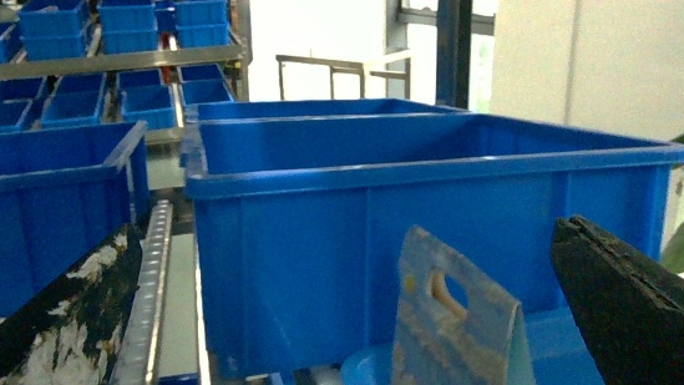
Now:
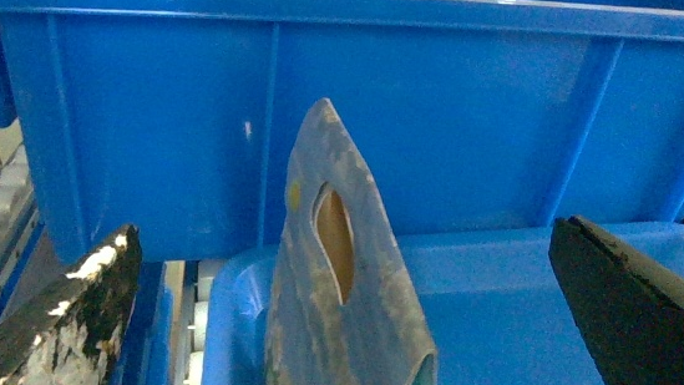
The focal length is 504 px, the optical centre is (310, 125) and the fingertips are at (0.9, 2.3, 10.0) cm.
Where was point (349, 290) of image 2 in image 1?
[465, 310]
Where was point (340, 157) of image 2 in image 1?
[438, 251]
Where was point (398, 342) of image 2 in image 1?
[501, 310]
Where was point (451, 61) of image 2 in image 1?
[469, 200]
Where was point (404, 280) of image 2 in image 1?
[497, 287]
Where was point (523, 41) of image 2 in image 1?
[510, 180]
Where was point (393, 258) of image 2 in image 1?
[487, 281]
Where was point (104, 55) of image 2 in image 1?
[268, 220]
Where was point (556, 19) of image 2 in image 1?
[527, 164]
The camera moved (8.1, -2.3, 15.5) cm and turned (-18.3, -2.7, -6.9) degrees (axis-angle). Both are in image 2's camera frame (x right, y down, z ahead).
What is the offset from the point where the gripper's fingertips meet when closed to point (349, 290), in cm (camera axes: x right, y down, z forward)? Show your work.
Same point in image 1: (465, 310)
Lens distortion: small
Without the rotation = (465, 310) rotated by (18.3, 2.7, 6.9) degrees = (467, 160)
Parallax in y = 160 - 290 = -130 px
Pixels from centre = 160 - 125 = 35 px
Depth = (focal length · move down - pixels from centre · move ahead) / parallax = (504 · (-2.3) - 35 · 15.5) / (-130) = (-1159.2 - 542.5) / (-130) = -1701.7 / (-130) = 13.1 cm
Right of the camera = (x - centre x) · depth / focal length = (349 - 310) · 13.1 / 504 = 1.0 cm
Down from the camera = (y - centre y) · depth / focal length = (290 - 125) · 13.1 / 504 = 4.3 cm
Offset = (right, down, depth) - fingertips = (1.0, 4.3, 13.1) - (0.9, 2.3, 10.0) = (0.1, 2.0, 3.1) cm
If I closed now, would that point be between the fingertips? no
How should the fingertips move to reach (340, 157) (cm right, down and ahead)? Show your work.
Same point in image 1: (438, 251)
Lens distortion: small
Without the rotation = (438, 251) rotated by (18.3, 2.7, 6.9) degrees = (453, 104)
Parallax in x = 453 - 340 = 113 px
Pixels from centre = 453 - 310 = 143 px
Depth = (focal length · move right - pixels from centre · move ahead) / parallax = (504 · 8.1 - 143 · 15.5) / 113 = (4082.4 - 2216.5) / 113 = 1865.9 / 113 = 16.5 cm
Right of the camera = (x - centre x) · depth / focal length = (340 - 310) · 16.5 / 504 = 1.0 cm
Down from the camera = (y - centre y) · depth / focal length = (157 - 125) · 16.5 / 504 = 1.0 cm
Offset = (right, down, depth) - fingertips = (1.0, 1.0, 16.5) - (0.9, 2.3, 10.0) = (0.1, -1.3, 6.5) cm
If I closed now, would that point be between the fingertips? no
